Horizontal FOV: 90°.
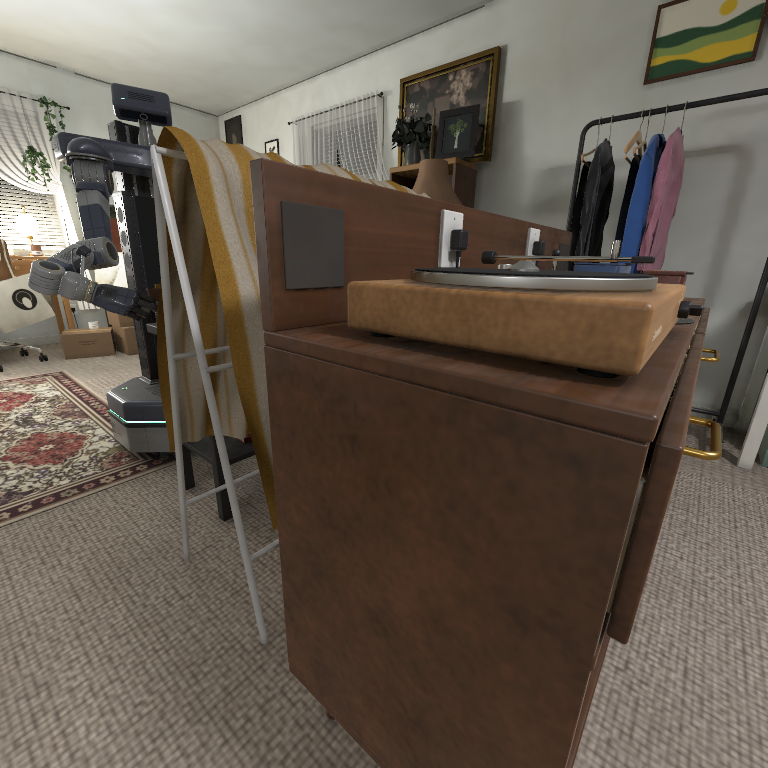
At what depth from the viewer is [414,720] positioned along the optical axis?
1.526 ft

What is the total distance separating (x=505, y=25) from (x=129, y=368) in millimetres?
3359

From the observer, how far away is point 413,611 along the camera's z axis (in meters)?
0.421

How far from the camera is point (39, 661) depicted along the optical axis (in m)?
0.796

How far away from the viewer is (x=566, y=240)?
126.7 cm

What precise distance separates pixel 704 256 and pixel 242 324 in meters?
2.331

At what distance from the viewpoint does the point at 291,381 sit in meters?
0.471

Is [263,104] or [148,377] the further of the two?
[263,104]

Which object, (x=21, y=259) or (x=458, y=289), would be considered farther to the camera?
(x=21, y=259)

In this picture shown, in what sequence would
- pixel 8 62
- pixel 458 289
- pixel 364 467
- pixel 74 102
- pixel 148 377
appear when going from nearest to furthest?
pixel 458 289 < pixel 364 467 < pixel 148 377 < pixel 8 62 < pixel 74 102

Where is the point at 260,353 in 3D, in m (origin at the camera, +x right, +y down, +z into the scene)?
(-0.232, -0.057, 0.720)

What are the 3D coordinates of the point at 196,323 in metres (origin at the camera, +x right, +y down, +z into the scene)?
(-0.349, -0.113, 0.715)

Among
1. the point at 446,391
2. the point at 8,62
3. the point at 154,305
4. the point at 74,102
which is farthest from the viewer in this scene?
the point at 74,102

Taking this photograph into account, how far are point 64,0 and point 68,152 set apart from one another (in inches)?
86.91

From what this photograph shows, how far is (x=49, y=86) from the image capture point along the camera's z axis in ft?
10.557

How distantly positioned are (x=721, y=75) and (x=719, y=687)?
243.9cm

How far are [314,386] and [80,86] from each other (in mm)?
4690

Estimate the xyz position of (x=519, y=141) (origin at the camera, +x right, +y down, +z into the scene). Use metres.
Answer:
(0.841, -1.504, 2.380)

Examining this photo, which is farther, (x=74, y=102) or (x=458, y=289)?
(x=74, y=102)

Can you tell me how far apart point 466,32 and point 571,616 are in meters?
3.243

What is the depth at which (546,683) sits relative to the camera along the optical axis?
1.082ft

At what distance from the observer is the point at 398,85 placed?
9.223 ft

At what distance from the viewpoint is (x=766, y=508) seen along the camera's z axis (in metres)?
1.355
